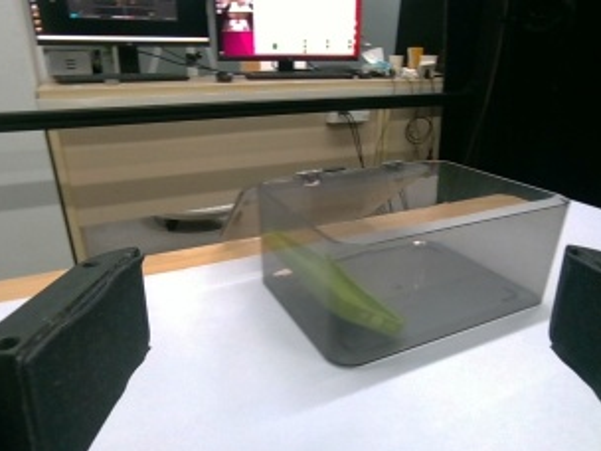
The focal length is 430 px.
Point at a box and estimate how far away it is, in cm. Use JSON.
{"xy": [410, 246], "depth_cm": 28.7}
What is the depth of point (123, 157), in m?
1.35
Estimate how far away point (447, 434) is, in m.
0.26
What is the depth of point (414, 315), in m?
0.32
